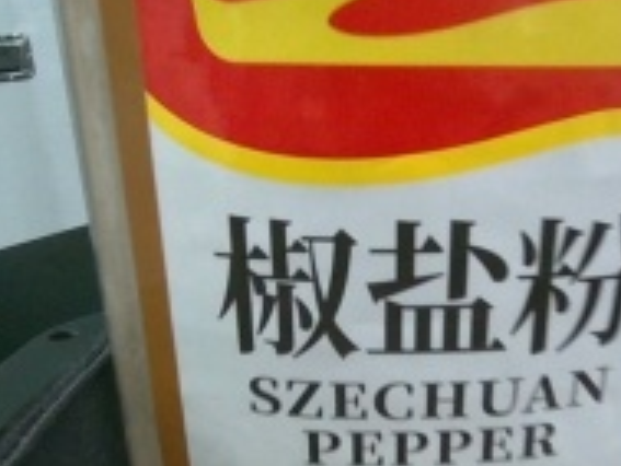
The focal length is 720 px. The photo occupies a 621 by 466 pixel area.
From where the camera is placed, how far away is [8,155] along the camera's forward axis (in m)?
1.907

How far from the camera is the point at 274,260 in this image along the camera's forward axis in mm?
67

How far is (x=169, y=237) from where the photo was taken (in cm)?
6.9

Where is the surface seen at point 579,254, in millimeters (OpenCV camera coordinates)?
(26, 2, 66)

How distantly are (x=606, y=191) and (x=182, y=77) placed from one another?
0.039 m

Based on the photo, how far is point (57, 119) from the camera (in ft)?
6.426

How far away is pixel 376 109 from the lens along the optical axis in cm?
6.2

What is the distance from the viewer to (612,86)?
0.061 m

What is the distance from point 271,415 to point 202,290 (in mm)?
15

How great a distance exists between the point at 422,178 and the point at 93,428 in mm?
44

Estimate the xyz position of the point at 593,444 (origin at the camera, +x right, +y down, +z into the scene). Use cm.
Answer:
(3.1, 2.3, 7.2)

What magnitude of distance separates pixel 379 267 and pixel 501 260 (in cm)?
1.1

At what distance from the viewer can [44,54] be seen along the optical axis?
1912mm

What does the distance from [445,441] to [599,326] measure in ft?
0.065

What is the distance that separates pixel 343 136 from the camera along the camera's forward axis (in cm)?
6.3

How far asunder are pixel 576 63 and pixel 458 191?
0.015 m

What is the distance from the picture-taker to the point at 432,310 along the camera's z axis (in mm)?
67

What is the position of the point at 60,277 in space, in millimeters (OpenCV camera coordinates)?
(-115, 22, 352)
